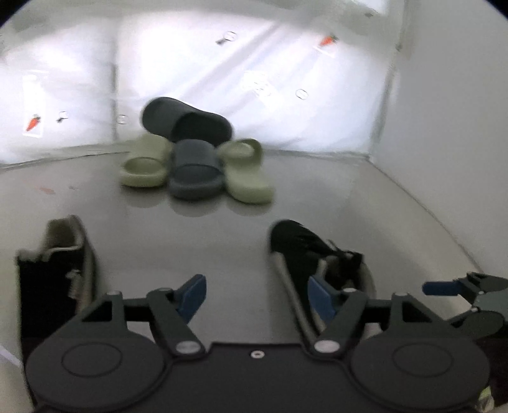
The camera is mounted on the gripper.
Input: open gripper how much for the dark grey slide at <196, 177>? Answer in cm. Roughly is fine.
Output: 10 cm
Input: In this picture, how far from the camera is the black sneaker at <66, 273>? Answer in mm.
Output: 173 mm
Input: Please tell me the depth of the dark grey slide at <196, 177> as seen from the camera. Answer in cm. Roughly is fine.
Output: 44 cm
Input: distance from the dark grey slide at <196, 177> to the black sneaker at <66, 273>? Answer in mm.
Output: 308 mm
